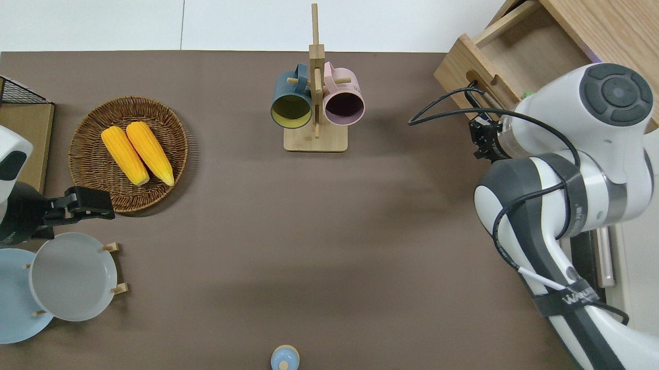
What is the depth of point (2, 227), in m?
0.36
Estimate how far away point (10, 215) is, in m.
0.36
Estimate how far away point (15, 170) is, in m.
0.35
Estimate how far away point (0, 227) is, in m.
0.36
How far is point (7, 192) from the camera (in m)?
0.35
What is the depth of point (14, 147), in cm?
34.3
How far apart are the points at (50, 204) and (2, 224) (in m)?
0.06
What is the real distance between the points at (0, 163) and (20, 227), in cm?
8.4
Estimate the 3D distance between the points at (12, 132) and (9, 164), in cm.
3.4
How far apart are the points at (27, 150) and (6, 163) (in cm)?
2.1
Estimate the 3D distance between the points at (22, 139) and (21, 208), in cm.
7.9
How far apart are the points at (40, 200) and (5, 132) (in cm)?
9.1
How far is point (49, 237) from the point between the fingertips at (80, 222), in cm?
4.4
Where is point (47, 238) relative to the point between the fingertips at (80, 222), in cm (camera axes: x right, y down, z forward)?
-3.7, 2.1, -1.4
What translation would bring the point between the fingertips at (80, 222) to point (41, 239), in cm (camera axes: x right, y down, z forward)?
-3.9, 2.2, -2.2
